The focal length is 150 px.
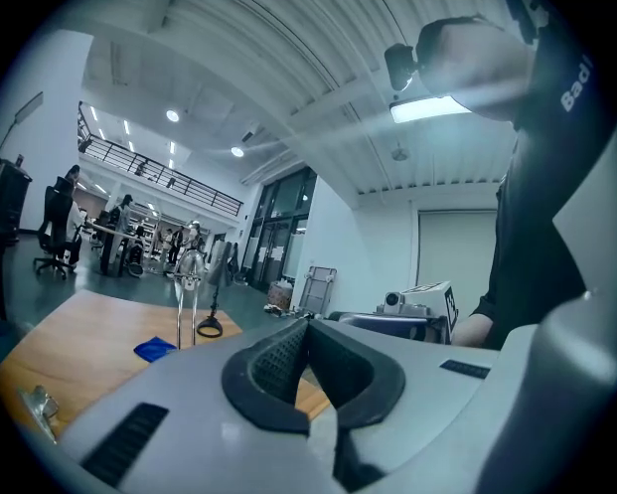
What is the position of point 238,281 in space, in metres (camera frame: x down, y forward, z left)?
(1.161, 4.667, 2.316)

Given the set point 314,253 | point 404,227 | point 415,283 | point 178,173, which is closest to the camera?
point 415,283

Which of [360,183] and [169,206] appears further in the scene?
[169,206]

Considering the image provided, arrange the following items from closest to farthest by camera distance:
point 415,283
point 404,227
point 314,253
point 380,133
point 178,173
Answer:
point 380,133, point 415,283, point 404,227, point 314,253, point 178,173

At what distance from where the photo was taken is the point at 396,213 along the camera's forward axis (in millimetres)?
2399

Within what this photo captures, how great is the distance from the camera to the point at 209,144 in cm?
408.2

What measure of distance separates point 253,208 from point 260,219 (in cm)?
63.1

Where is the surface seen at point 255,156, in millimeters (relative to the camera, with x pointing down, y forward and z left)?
(-3233, 4725, 1871)

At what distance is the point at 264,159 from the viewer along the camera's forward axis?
15.942 feet

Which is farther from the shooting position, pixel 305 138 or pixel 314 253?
pixel 314 253

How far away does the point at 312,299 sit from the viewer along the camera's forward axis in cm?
286.5

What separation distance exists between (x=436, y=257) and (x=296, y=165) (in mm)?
4561

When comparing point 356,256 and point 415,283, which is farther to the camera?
point 356,256

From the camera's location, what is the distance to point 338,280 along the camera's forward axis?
107.08 inches

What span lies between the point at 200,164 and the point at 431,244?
7.209 metres

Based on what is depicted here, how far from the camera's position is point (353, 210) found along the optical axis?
2912 mm

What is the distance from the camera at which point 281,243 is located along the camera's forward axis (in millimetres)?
4353

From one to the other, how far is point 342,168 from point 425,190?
58.78 inches

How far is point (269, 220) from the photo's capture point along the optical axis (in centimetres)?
495.4

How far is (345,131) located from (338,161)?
0.526m

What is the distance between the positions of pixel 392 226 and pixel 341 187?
1115 millimetres

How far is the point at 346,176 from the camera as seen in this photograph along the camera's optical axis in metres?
2.342

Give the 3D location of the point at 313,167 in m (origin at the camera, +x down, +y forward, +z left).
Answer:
(-1.124, 1.974, -0.071)
